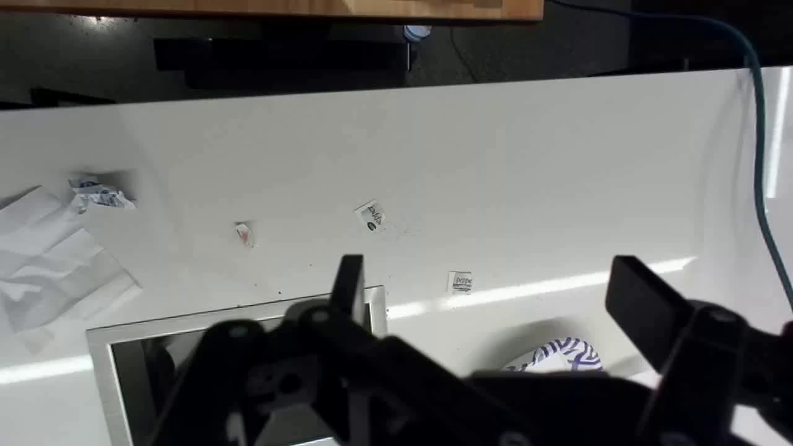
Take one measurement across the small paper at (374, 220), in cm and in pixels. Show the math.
Physical span: about 3.2 cm
Edge pixels: (365, 204), (380, 231)
Span in pixels = sqrt((380 - 365)^2 + (231 - 204)^2) = 31 px
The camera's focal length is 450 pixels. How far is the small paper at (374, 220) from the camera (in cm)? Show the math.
Depth = focal length * physical span / span in pixels = 450 * 3.2 / 31 = 46.5 cm
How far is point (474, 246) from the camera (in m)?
0.513
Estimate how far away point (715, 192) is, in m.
0.576
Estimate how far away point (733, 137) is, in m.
0.564
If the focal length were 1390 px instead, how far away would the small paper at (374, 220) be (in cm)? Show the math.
Depth = focal length * physical span / span in pixels = 1390 * 3.2 / 31 = 143.5 cm
